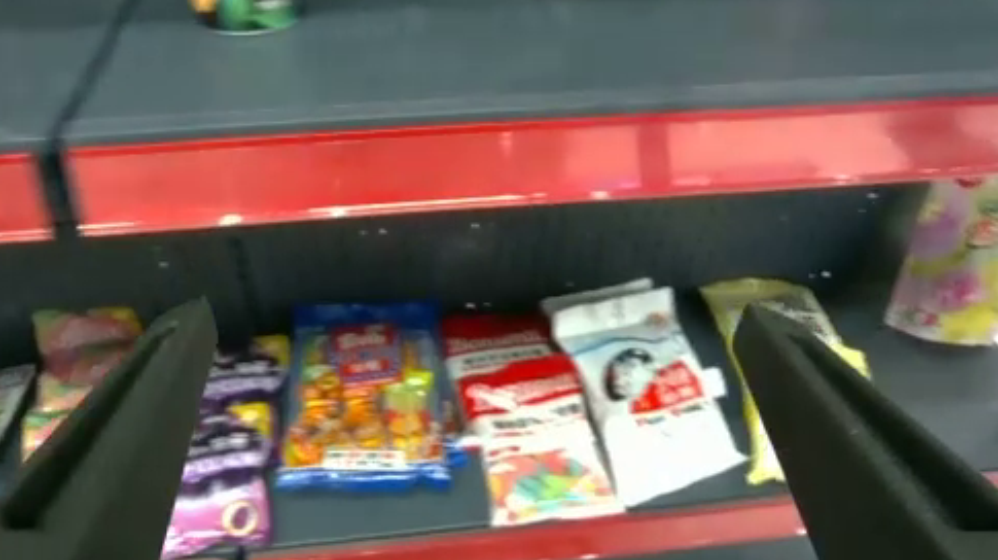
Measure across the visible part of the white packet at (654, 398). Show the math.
Actual size ~ 20.4 cm
Edge pixels: (615, 299), (688, 483)
Size in the image = sqrt((688 - 615)**2 + (483 - 299)**2) = 198 px
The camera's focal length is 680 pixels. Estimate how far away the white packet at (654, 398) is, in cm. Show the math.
Depth = focal length * actual size / size in the image = 680 * 20.4 / 198 = 70.1 cm
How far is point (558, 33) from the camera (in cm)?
37.8
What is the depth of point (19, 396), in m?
0.731
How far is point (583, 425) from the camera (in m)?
0.645
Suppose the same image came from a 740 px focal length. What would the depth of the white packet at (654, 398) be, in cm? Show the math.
Depth = focal length * actual size / size in the image = 740 * 20.4 / 198 = 76.2 cm
